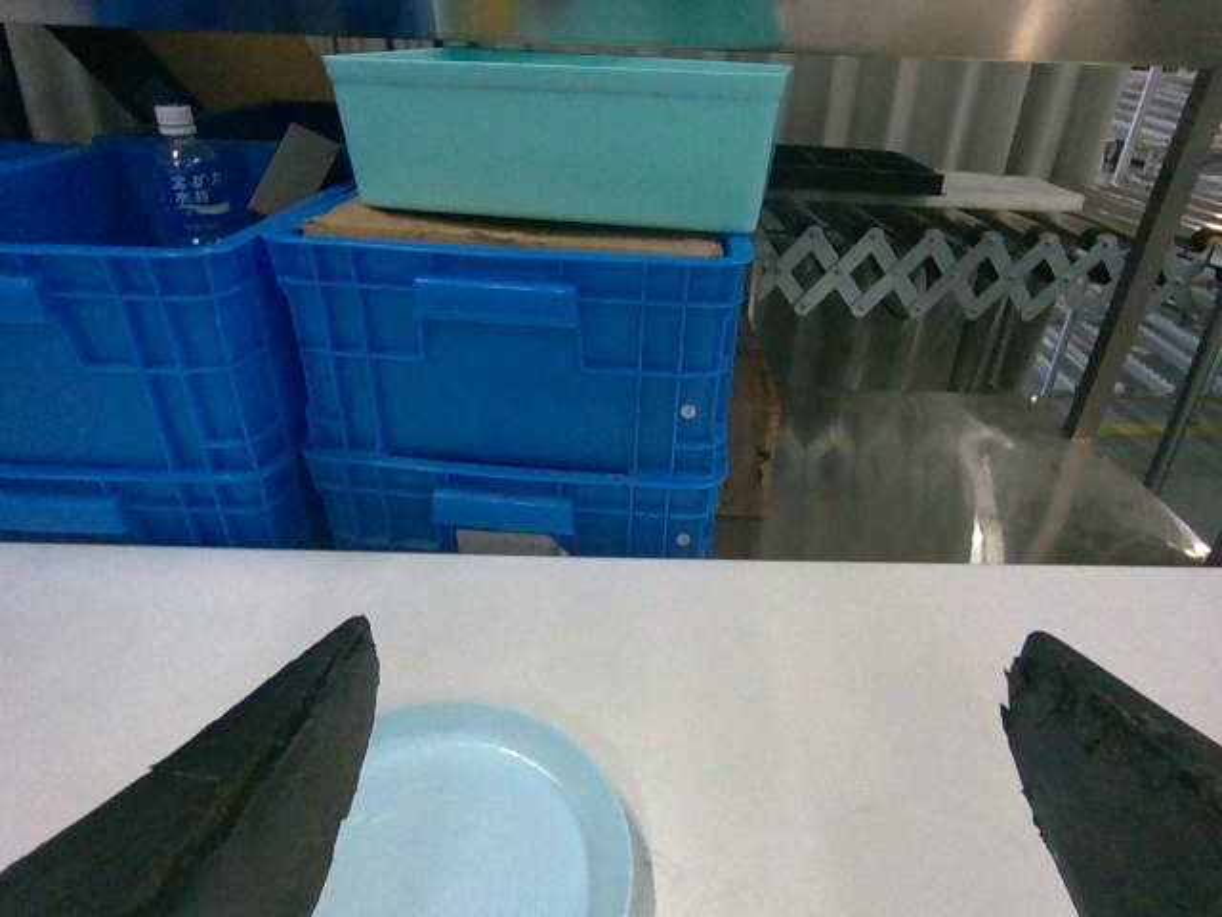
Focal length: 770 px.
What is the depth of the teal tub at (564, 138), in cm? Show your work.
Physical span: about 29.6 cm
Endpoints: (345, 128), (770, 149)
Span in pixels = sqrt((770 - 345)^2 + (149 - 128)^2) = 426 px
Depth = focal length * physical span / span in pixels = 770 * 29.6 / 426 = 53.5 cm
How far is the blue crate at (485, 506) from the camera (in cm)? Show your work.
Physical span: about 29.5 cm
Endpoints: (323, 498), (714, 518)
Span in pixels = sqrt((714 - 323)^2 + (518 - 498)^2) = 392 px
Depth = focal length * physical span / span in pixels = 770 * 29.5 / 392 = 57.9 cm
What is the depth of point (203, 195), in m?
0.749
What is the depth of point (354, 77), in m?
0.519
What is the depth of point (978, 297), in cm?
142.4
